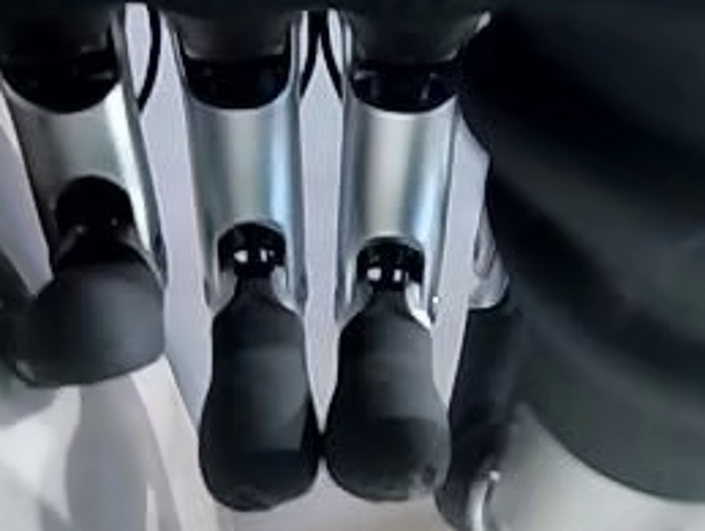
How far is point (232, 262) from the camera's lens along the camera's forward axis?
0.146 m

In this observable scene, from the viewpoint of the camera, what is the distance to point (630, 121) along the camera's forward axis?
6.8 cm

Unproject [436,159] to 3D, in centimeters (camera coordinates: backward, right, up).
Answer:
(-13.2, 1.3, 1.5)

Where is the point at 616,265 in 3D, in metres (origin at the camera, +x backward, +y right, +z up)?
(-0.074, 0.023, 0.000)

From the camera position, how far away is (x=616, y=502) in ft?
0.317

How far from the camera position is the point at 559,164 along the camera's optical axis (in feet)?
0.235

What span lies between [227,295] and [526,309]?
0.233 feet

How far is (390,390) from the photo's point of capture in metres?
0.123

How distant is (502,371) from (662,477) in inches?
1.06

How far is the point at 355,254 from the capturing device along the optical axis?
14.3cm

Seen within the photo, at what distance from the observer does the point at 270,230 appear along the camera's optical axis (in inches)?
5.73

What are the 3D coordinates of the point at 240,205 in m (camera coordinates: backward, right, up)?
(-0.142, -0.018, 0.009)

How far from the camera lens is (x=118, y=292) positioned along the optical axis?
0.121 metres

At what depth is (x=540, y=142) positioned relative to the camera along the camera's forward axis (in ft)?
0.237
